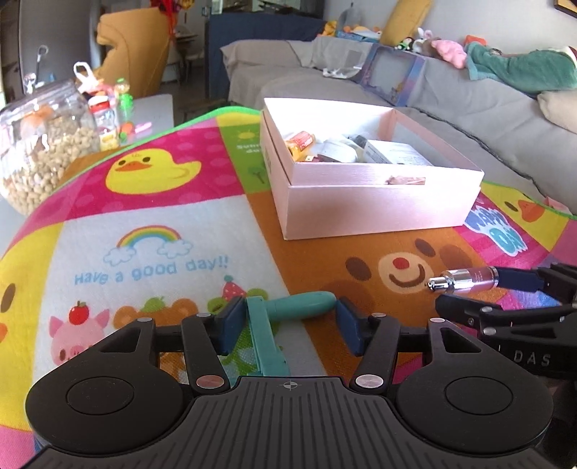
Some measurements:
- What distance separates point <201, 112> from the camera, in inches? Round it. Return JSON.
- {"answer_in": 63}
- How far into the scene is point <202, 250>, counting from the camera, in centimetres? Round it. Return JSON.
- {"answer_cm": 20}
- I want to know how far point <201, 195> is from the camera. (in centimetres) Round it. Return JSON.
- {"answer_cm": 26}
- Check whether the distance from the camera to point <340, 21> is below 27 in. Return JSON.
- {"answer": false}
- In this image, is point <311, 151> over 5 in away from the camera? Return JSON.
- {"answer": true}
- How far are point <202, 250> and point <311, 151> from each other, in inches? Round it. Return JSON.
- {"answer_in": 8}
